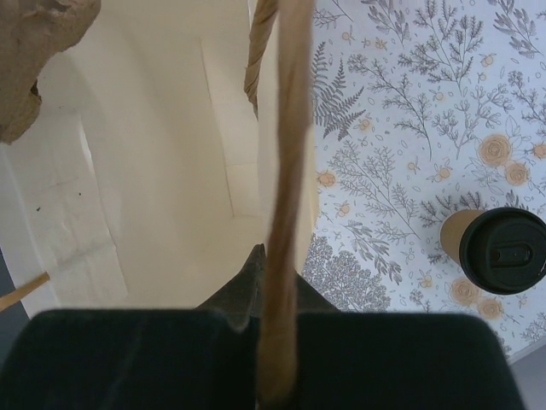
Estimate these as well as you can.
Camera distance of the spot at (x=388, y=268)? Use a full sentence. In this image, the depth of the spot at (x=388, y=268) is roughly 17.2 in.
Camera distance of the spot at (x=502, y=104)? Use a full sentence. In this image, the depth of the spot at (x=502, y=104) is roughly 15.9 in.
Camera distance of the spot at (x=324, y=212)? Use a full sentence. In this image, the depth of the spot at (x=324, y=212) is roughly 17.0 in.
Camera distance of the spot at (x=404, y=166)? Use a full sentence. In this image, the depth of the spot at (x=404, y=166) is roughly 16.5 in.
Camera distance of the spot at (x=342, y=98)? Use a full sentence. In this image, the depth of the spot at (x=342, y=98) is roughly 16.2 in.
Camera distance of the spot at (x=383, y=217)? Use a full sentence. In this image, the depth of the spot at (x=383, y=217) is roughly 16.8 in.
